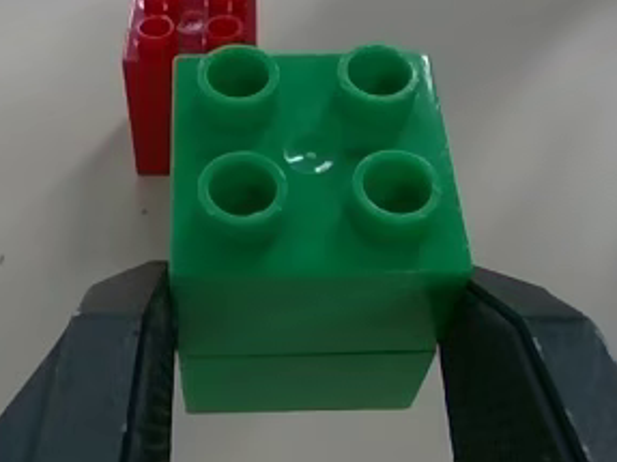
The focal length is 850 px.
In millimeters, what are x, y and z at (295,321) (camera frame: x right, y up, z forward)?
(-2, -10, 96)

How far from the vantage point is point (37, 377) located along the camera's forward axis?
7.0 centimetres

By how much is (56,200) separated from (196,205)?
0.128 m

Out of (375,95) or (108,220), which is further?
(108,220)

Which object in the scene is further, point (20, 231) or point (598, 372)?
point (20, 231)

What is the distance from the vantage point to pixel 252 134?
0.330ft

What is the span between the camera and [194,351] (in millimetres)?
101

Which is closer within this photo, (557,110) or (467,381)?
(467,381)

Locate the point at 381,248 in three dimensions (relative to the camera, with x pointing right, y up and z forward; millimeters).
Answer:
(8, -2, 91)

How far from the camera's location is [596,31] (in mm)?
261

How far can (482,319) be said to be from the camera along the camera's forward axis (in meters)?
0.087

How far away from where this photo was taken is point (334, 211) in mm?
94

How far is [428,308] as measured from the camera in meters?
0.095

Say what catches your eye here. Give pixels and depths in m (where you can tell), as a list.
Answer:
- green cube (312, 220): 0.093 m
- red cube (151, 102)

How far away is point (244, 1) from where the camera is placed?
208 millimetres

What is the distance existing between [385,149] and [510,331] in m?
0.030

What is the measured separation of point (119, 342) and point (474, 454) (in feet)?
0.127
